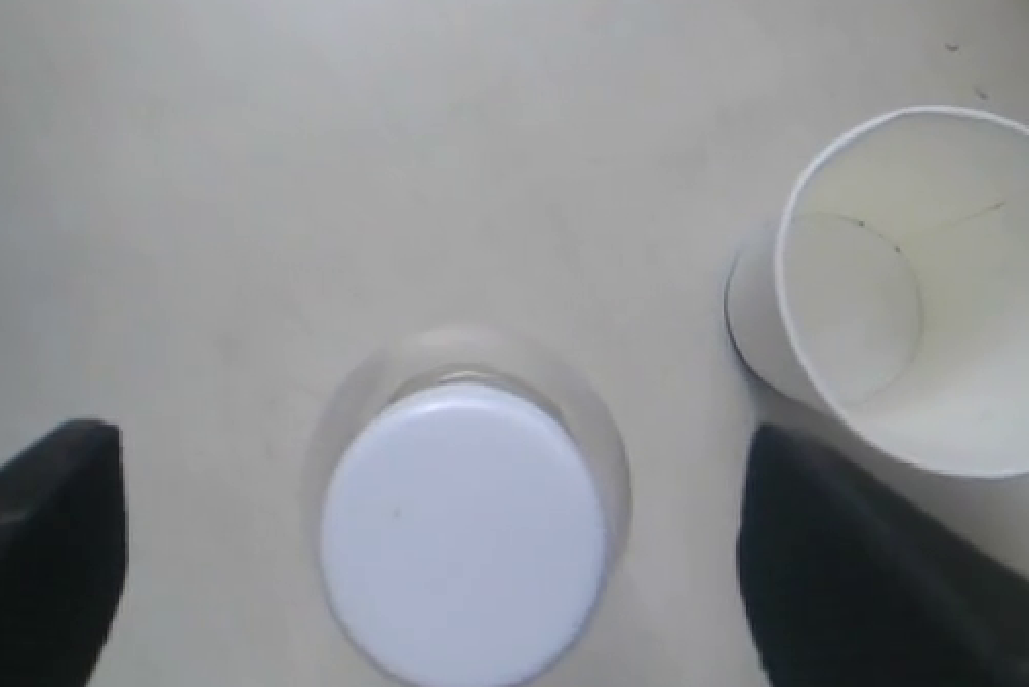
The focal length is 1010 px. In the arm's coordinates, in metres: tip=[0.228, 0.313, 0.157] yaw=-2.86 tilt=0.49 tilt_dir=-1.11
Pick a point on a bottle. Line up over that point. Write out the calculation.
Bottle: at (456, 540)
Where the gripper would land: (447, 476)
Offset right in the picture ≈ 0.001 m
Offset up in the picture ≈ -0.009 m
Picture right, in the arm's axes = (cos(yaw), sin(yaw)) = (cos(-2.86), sin(-2.86)) = (-0.961, -0.278)
Picture up, in the arm's axes = (-sin(yaw), cos(yaw)) = (0.278, -0.961)
Move = offset right × picture right + offset up × picture up = 0.001 × (-0.961, -0.278) + (-0.009) × (0.278, -0.961) = (-0.003, 0.008) m
New position = tip + move = (0.228, 0.313) + (-0.003, 0.008) = (0.225, 0.321) m
Distance to move = √((-0.003)² + 0.008²) = 0.009 m
Lined up to begin with (within 0.02 m)? 0.009 < 0.02, so yes
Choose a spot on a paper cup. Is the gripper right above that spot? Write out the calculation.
Paper cup: at (917, 298)
Where the gripper would land: (447, 476)
Offset right in the picture ≈ 0.120 m
Offset up in the picture ≈ 0.034 m
Picture right, in the arm's axes = (cos(yaw), sin(yaw)) = (cos(-2.86), sin(-2.86)) = (-0.961, -0.278)
Picture up, in the arm's axes = (-sin(yaw), cos(yaw)) = (0.278, -0.961)
Move = offset right × picture right + offset up × picture up = 0.120 × (-0.961, -0.278) + 0.034 × (0.278, -0.961) = (-0.106, -0.066) m
New position = tip + move = (0.228, 0.313) + (-0.106, -0.066) = (0.122, 0.247) m
Distance to move = √((-0.106)² + (-0.066)²) = 0.125 m
Lined up (within 0.02 m)? 0.125 ≥ 0.02, so no
